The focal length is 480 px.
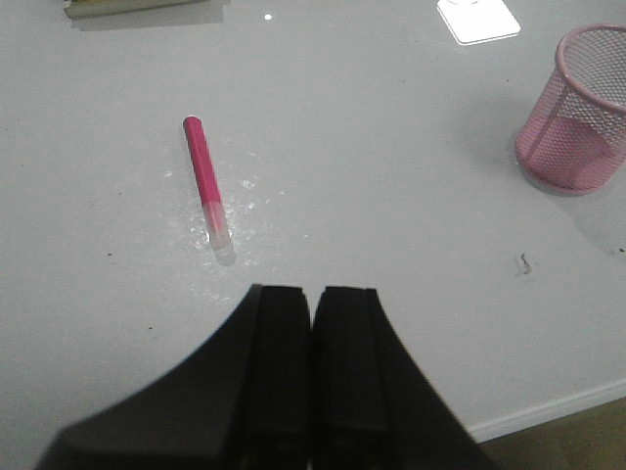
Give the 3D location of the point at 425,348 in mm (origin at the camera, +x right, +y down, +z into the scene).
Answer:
(77, 92, 329)

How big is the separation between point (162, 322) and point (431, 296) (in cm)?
19.2

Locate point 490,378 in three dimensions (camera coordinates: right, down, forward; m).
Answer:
(0.116, 0.109, 0.318)

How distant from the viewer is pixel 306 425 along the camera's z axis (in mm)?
73

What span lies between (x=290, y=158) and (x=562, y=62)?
21.4 cm

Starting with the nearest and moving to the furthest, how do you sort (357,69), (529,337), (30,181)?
(529,337) → (30,181) → (357,69)

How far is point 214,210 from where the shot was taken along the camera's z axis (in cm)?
37.6

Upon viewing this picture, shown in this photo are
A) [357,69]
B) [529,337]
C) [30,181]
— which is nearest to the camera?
[529,337]

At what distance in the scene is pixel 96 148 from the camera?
0.42m

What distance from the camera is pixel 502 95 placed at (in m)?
0.45

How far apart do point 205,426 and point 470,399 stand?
0.941ft

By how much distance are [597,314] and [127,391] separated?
0.32m

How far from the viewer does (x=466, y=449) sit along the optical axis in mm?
67

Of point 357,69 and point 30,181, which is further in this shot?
point 357,69

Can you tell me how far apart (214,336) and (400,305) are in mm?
269

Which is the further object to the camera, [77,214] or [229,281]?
[77,214]

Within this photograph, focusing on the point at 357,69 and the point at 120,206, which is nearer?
the point at 120,206

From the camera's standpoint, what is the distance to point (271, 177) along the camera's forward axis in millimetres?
403

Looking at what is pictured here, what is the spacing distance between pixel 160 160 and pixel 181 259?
99 mm

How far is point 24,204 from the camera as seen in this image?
39.0 cm

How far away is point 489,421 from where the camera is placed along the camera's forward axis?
30.6 centimetres

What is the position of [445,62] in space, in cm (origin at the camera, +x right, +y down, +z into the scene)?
(12.8, -14.7, 47.1)

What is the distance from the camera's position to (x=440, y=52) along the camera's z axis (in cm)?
47.8
